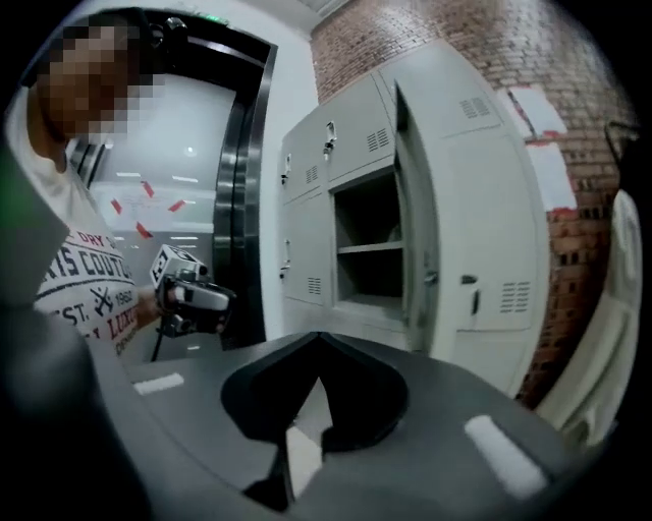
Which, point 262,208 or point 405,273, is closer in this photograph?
point 405,273

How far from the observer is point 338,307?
0.517 meters

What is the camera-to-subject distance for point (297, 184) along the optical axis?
0.660 metres

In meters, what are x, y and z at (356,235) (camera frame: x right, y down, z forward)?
(0.127, -0.099, 0.651)

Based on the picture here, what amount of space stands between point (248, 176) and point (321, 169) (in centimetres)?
36.9

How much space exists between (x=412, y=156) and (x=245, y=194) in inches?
26.95

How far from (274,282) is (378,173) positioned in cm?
65.2

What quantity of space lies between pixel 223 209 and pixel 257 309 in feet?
1.897

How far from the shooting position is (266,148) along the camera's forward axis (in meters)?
0.721

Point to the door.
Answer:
(415,239)

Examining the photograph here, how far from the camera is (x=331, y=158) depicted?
52.8 centimetres

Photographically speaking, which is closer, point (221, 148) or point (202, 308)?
point (202, 308)

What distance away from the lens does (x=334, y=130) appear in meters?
0.513

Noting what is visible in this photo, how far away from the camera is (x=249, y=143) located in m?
0.643

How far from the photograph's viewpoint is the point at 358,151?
1.483 ft

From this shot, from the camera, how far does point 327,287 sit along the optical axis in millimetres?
544

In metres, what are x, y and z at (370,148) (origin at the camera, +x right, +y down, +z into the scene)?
(0.140, -0.356, 0.423)

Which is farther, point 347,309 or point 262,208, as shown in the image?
point 262,208
